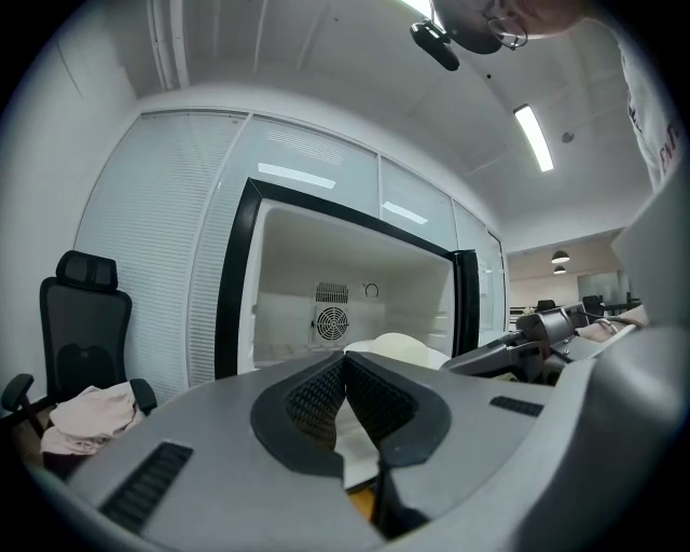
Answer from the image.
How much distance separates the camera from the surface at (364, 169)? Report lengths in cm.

Looks like 114.5 centimetres.

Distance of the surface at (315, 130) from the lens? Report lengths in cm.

102.5 centimetres.

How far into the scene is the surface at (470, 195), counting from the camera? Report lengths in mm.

About 1939 millimetres from the camera.

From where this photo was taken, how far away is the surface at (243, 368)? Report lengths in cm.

The depth is 12.4 centimetres.

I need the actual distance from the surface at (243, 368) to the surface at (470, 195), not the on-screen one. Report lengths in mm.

Around 2972 millimetres, point to point.

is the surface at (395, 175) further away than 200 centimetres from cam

Nope.

